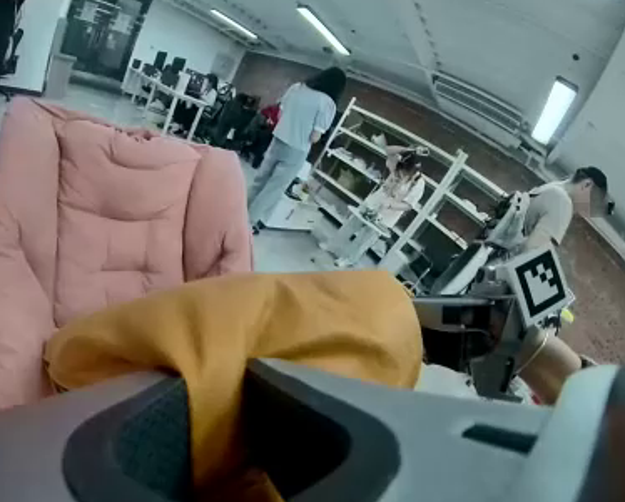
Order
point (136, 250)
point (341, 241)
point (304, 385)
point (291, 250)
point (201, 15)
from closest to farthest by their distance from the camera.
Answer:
point (304, 385)
point (136, 250)
point (291, 250)
point (341, 241)
point (201, 15)

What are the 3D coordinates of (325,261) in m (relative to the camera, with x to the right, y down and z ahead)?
(0.146, 0.124, 2.992)

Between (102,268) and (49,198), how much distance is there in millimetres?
221

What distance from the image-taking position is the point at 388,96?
4.276 meters

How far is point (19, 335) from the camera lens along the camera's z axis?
20.6 cm

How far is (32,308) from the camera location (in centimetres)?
25.3

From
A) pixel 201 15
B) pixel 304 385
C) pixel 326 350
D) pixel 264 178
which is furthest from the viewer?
pixel 201 15

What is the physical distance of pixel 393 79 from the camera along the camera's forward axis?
4.175 meters

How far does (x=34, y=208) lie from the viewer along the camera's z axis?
0.285 m

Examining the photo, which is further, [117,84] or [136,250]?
[117,84]

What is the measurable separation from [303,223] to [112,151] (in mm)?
2703

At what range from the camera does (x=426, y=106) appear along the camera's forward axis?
3993 millimetres

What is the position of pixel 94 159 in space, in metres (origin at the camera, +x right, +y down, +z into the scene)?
(-0.470, -0.209, 0.399)

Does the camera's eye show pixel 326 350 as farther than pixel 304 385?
Yes

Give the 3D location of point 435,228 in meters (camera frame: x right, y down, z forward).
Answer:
(1.833, -0.315, 3.849)

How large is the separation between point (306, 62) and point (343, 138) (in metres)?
2.002

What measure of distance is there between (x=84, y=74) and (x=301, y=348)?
6630 millimetres

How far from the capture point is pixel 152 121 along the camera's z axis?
3609 millimetres

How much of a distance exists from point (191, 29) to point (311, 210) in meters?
5.086

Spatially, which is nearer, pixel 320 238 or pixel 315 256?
pixel 315 256

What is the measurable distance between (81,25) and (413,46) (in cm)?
584.0

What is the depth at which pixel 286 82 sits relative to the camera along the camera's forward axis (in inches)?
197.68

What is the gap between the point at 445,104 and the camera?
12.052 feet
